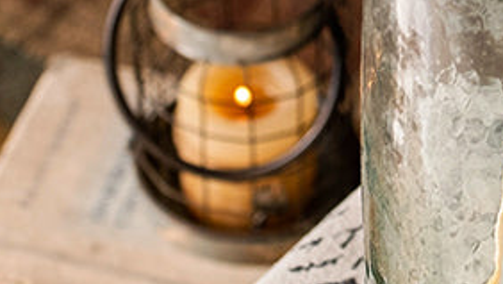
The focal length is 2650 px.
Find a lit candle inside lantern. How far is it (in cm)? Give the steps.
Position in the image: (243, 134)
Endpoints: (220, 225), (266, 61)
Span in pixels = √((266 - 220)² + (225 - 61)²) = 170 px
Physical span ≈ 8.4 cm
Distance from the camera = focal length × physical span / span in pixels = 2650 × 8.4 / 170 = 130.9 cm
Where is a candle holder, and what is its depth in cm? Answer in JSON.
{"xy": [232, 83], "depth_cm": 129.2}
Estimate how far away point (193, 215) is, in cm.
133.3
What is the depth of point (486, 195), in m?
0.95
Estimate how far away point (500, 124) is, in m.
0.94
